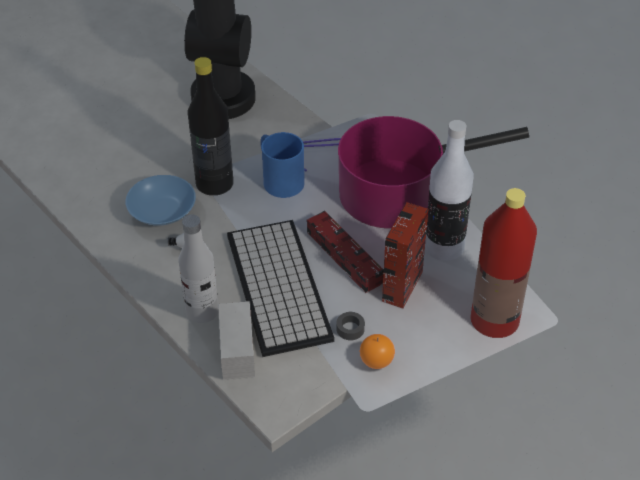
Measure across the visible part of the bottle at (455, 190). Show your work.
Physical span ≈ 7.6 cm
Edges: (429, 187), (471, 193)
Span in the image = √((471 - 429)² + (193 - 187)²) = 42 px
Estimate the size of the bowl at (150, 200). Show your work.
Physical span ≈ 13.2 cm
Edges: (126, 200), (194, 200)
Span in the image = 194 - 126 = 68 px
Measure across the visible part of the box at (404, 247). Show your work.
Physical span ≈ 19.2 cm
Edges: (399, 307), (408, 203)
Span in the image = √((408 - 399)² + (307 - 203)²) = 104 px
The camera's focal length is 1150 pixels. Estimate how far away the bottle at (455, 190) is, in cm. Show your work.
Distance = focal length · physical span / span in the image = 1150 · 7.6 / 42 = 208.1 cm
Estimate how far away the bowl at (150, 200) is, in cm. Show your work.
Distance = focal length · physical span / span in the image = 1150 · 13.2 / 68 = 223.2 cm
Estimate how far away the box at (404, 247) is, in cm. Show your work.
Distance = focal length · physical span / span in the image = 1150 · 19.2 / 104 = 212.3 cm
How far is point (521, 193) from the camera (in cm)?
182.9
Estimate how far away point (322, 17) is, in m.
4.040
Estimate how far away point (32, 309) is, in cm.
313.0
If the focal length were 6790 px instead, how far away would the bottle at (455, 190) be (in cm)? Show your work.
Distance = focal length · physical span / span in the image = 6790 · 7.6 / 42 = 1228.7 cm
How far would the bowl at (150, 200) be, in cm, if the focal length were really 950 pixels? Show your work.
Distance = focal length · physical span / span in the image = 950 · 13.2 / 68 = 184.4 cm
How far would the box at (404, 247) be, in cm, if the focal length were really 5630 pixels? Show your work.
Distance = focal length · physical span / span in the image = 5630 · 19.2 / 104 = 1039.4 cm
